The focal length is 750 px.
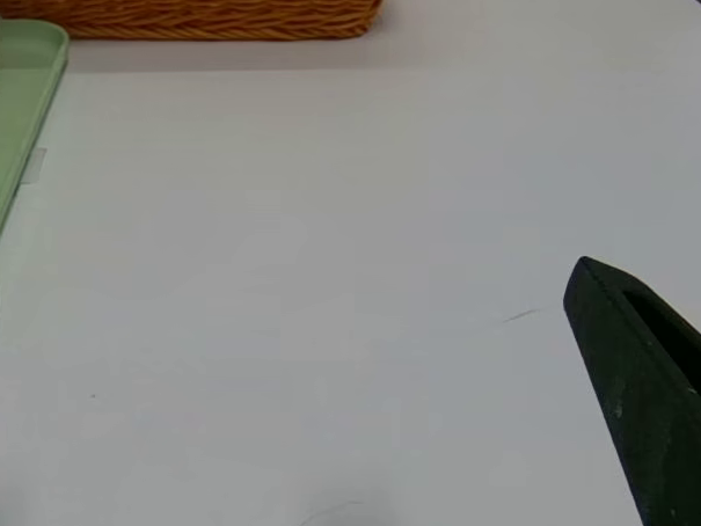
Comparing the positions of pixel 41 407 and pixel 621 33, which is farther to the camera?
pixel 621 33

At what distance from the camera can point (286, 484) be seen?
216mm

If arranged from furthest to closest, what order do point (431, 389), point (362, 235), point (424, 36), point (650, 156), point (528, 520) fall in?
point (424, 36) → point (650, 156) → point (362, 235) → point (431, 389) → point (528, 520)

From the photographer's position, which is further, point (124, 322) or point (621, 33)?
point (621, 33)

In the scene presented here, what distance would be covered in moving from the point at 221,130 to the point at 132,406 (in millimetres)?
180

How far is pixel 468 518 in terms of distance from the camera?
8.49 inches

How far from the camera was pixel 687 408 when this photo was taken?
93mm

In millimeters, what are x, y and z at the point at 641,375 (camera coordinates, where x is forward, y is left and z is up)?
(103, -36, -15)

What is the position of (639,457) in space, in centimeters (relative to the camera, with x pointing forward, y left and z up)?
(10.3, -3.6, -2.5)

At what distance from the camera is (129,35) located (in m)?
0.448

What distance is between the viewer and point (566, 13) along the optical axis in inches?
20.70

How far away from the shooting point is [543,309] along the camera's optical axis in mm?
291

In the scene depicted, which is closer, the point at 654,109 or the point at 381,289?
the point at 381,289

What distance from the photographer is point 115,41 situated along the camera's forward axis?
449 mm

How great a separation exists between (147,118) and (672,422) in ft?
1.079

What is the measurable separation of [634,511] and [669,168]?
202mm

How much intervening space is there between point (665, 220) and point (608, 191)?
27 mm

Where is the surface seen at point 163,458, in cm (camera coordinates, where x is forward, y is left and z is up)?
(21.8, 5.6, -5.9)

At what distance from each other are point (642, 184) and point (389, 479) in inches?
8.14

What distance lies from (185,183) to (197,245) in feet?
0.147

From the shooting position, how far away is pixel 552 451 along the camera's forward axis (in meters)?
0.238

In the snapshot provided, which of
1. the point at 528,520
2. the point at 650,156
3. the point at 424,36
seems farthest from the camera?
the point at 424,36

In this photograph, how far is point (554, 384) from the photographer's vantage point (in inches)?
10.27
